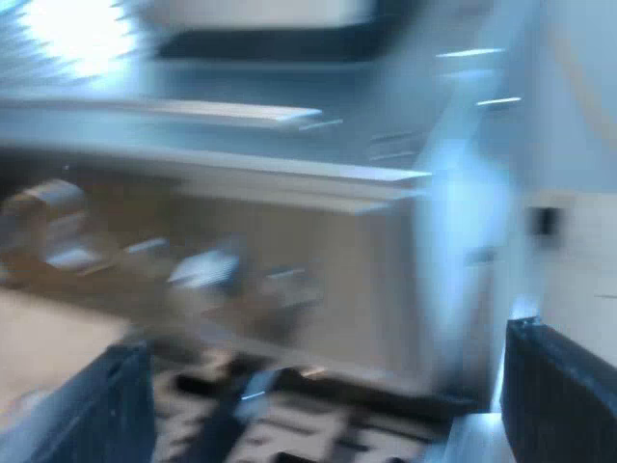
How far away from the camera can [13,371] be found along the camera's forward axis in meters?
0.59

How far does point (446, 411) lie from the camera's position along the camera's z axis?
15.79 inches

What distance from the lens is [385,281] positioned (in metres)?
0.19

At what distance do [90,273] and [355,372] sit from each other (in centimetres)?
12.4

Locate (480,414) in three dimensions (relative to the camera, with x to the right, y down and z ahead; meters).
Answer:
(0.109, 0.115, 0.397)

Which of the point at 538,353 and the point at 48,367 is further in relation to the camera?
the point at 48,367

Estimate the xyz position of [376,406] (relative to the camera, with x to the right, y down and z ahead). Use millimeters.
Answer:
(42, 116, 415)

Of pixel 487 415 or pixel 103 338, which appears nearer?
pixel 487 415

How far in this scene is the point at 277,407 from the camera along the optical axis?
0.43m

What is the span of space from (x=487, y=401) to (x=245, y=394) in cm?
16.9

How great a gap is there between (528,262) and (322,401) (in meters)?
0.20

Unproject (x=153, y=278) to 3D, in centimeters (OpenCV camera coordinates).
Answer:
(-6.6, 1.5, 24.0)

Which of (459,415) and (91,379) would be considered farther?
(459,415)

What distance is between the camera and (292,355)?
0.24 m

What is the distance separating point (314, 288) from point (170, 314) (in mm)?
81

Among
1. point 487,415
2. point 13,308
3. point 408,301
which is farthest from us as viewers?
point 13,308

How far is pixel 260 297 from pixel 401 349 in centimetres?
5.5

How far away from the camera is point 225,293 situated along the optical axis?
0.745 ft

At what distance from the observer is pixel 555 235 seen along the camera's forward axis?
57.6 cm

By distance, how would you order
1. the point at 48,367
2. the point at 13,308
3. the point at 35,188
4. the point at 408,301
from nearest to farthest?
the point at 408,301 < the point at 35,188 < the point at 48,367 < the point at 13,308

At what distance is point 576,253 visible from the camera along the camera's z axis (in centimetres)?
55.6

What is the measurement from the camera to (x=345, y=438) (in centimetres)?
40.2

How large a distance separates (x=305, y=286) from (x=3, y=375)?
505mm
